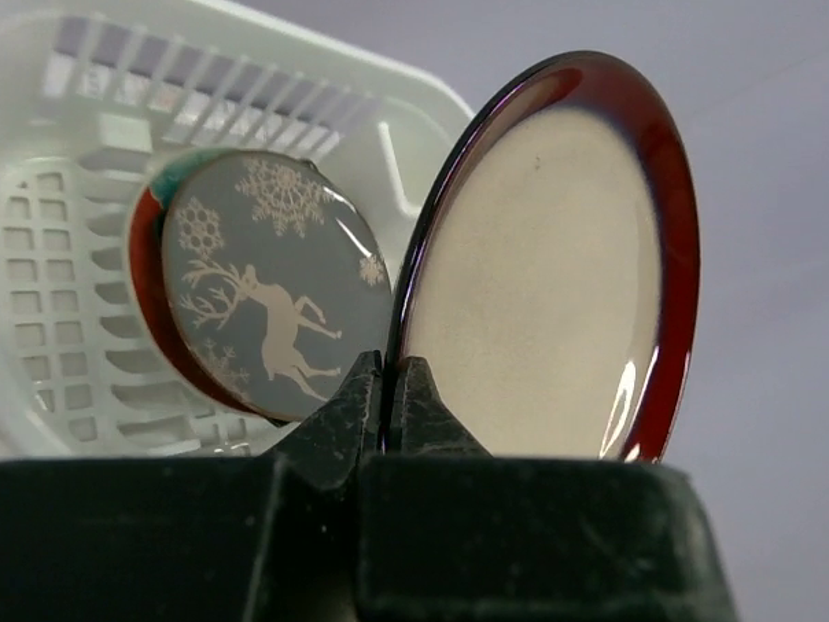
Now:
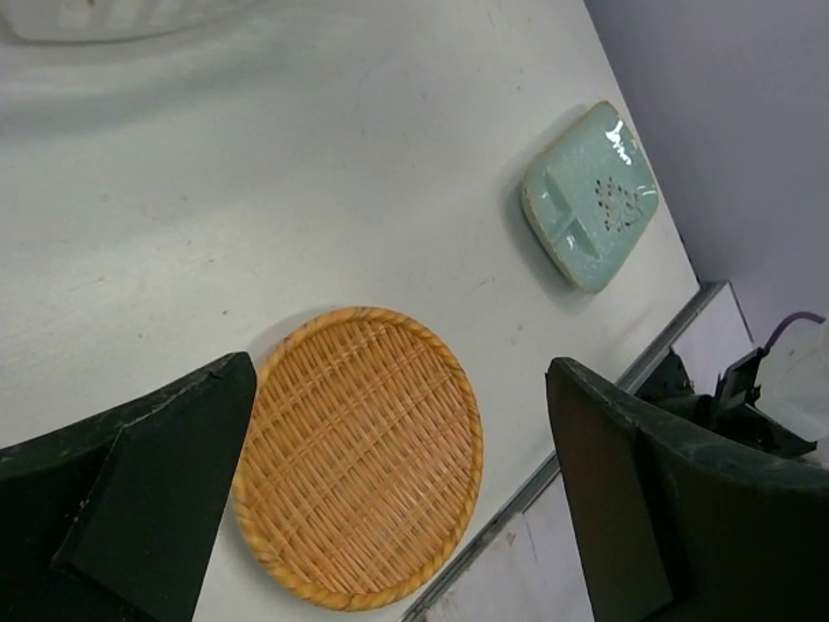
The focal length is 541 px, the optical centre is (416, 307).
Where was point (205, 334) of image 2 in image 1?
out of view
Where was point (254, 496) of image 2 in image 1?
out of view
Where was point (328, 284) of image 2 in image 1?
out of view
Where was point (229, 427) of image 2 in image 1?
on the gripper
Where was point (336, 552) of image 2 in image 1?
out of view
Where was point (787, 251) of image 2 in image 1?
out of view
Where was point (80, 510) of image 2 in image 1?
on the gripper
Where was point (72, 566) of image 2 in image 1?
on the gripper
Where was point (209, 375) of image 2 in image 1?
on the gripper
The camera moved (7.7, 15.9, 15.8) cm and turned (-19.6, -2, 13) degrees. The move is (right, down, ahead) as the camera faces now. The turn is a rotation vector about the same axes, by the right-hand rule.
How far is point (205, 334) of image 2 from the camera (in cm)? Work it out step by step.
Match in image 1: out of view, so can't triangulate
Estimated depth ≈ 30.0 cm
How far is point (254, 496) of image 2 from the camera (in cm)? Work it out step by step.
Match in image 1: out of view, so can't triangulate
Estimated depth ≈ 28.3 cm
